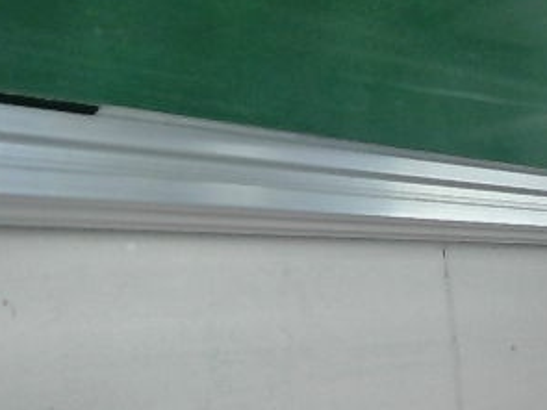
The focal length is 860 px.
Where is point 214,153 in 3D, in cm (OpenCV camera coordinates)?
(-1.5, -1.3, 21.1)

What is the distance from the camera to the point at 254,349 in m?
0.467

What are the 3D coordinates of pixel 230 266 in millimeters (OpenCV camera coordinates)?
(-23, 33, 464)

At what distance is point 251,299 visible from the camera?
18.52 inches

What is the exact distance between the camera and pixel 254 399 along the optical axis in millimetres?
463

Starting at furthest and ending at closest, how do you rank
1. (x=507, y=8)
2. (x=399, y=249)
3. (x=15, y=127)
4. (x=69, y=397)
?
(x=399, y=249), (x=69, y=397), (x=507, y=8), (x=15, y=127)

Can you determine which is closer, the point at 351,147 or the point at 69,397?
the point at 351,147

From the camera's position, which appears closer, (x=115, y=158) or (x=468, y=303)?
(x=115, y=158)

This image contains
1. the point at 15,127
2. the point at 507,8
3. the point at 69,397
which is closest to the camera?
the point at 15,127

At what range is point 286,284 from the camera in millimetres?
487

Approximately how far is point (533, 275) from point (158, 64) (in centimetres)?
49.6

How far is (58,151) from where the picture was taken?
187 mm

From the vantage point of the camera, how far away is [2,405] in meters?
0.378

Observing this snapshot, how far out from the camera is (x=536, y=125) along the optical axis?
32.1 cm

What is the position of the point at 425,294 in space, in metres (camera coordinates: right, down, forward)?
(0.099, 0.058, 0.561)

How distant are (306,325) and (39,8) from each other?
33.0cm

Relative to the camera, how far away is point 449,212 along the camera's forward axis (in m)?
0.269

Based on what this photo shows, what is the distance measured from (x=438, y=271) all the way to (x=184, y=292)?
202 mm

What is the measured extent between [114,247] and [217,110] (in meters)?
0.219

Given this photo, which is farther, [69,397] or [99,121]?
[69,397]

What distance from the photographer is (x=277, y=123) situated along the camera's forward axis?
0.749ft

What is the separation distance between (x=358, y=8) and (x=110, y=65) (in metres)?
0.094
